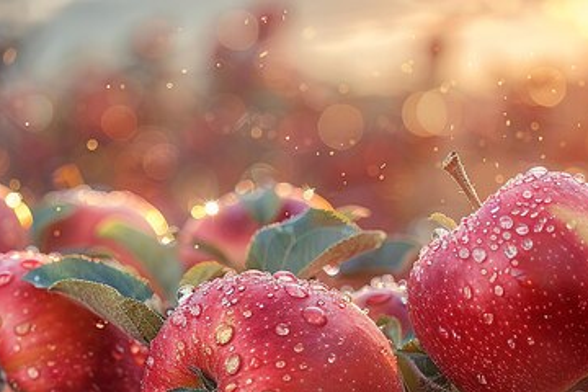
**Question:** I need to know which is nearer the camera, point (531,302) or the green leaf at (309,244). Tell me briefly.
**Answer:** Point (531,302), it seems.

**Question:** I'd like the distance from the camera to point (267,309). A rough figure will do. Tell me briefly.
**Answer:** Roughly 20 inches from the viewpoint.

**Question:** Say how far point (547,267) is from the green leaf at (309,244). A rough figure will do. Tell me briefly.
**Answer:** My estimate is 5 inches.

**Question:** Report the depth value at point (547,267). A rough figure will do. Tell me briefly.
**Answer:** Around 20 inches.

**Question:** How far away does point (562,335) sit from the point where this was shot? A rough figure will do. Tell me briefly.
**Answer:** Looks like 20 inches.

